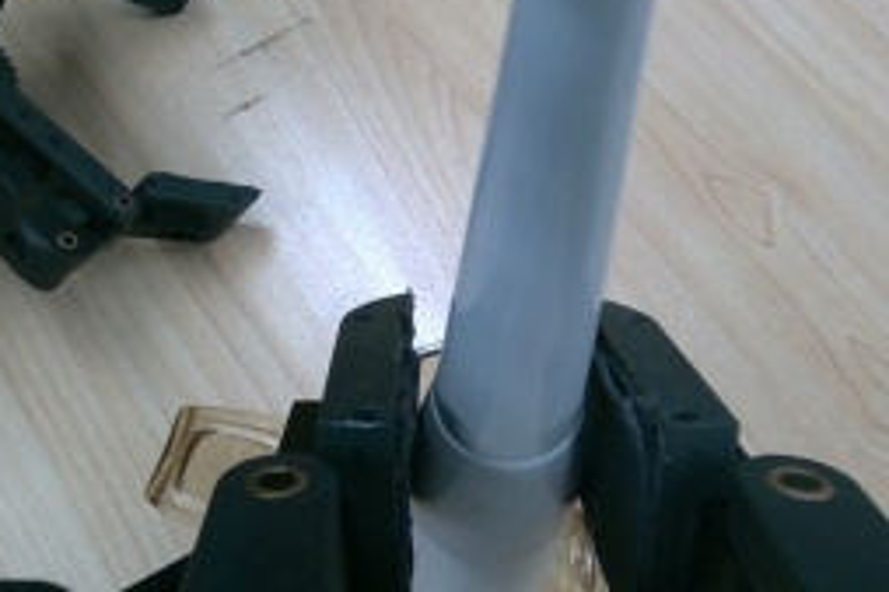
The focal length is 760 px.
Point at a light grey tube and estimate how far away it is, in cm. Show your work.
Pixel: (551, 187)
Endpoints: (460, 270), (601, 294)
Span in the image = √((601 - 460)² + (294 - 270)²) = 143 px
Physical span ≈ 1.5 cm
Depth = focal length × physical span / span in the image = 760 × 1.5 / 143 = 8.0 cm
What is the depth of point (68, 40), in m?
0.287
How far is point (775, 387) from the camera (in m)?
0.233
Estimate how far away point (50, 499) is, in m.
0.230
